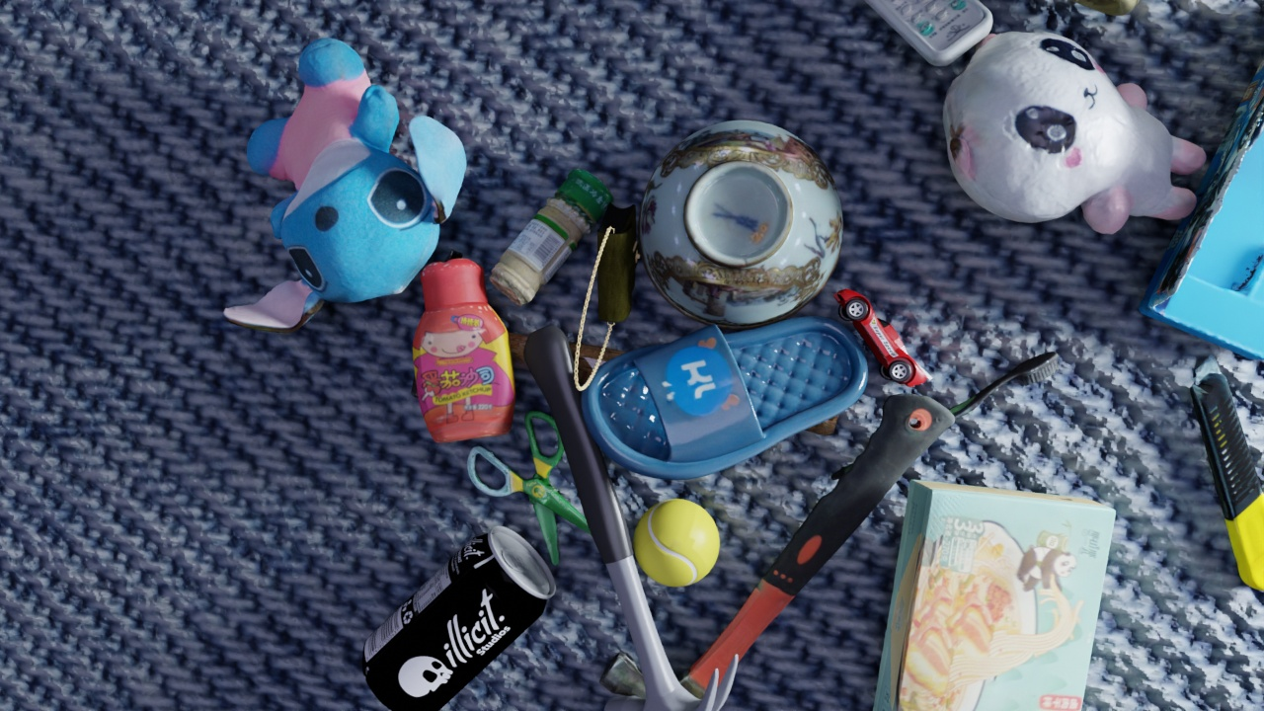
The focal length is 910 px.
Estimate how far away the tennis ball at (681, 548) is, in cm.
68.6
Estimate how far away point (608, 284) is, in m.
0.61
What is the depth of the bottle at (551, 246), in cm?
68.5
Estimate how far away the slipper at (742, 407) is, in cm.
64.3
